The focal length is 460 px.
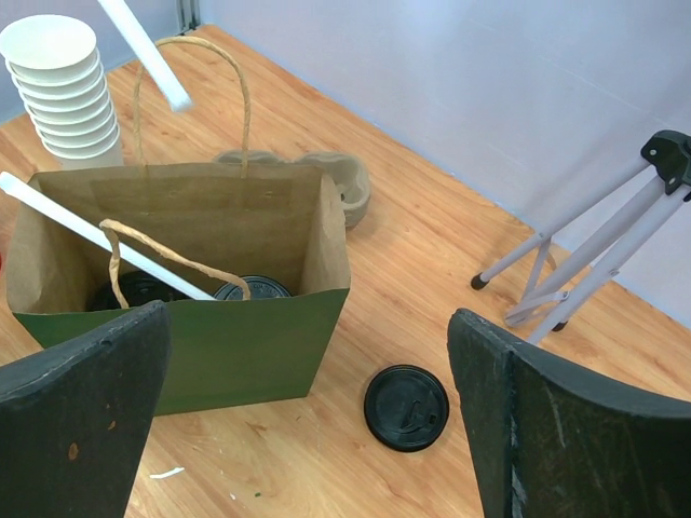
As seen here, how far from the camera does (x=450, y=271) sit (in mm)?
669

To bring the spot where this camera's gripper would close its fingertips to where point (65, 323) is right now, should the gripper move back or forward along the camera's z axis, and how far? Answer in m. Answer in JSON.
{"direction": "forward", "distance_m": 0.127}

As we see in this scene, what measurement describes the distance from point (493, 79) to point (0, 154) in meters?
0.706

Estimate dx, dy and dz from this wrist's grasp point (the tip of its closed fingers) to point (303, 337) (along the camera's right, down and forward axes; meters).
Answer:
(-0.021, 0.045, 0.220)

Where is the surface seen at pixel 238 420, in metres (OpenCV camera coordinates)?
(-0.119, 0.179, 0.508)

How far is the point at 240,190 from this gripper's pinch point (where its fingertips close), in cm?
24.7

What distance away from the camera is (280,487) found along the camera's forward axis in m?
0.479

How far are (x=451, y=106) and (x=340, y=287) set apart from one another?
0.476 metres

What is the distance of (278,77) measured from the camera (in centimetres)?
83.8

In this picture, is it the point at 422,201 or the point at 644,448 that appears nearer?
the point at 644,448

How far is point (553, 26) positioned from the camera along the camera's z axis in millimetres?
550

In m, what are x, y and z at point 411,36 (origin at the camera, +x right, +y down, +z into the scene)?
(0.095, -0.321, 0.666)

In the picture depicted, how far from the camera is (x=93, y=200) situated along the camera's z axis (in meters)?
0.347

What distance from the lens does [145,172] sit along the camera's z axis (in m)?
0.340

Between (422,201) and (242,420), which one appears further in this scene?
(422,201)

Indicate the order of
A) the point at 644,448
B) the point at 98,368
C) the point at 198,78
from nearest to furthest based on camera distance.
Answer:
the point at 644,448
the point at 98,368
the point at 198,78

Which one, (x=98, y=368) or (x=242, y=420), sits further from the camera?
(x=242, y=420)

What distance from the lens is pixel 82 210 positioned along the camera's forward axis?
0.351m

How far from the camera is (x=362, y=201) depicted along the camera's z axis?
0.614 metres

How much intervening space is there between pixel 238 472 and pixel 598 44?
2.033 ft

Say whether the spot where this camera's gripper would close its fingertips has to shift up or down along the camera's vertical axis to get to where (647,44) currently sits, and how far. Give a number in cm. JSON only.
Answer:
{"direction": "up", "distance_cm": 24.9}

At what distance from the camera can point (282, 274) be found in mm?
482

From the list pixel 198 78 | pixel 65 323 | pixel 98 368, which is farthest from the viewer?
pixel 198 78

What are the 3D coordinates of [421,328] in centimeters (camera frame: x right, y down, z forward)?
(9.9, 9.1, 61.1)

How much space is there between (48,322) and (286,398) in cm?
30.2

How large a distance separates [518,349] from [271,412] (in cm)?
45.9

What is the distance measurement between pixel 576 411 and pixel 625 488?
12 millimetres
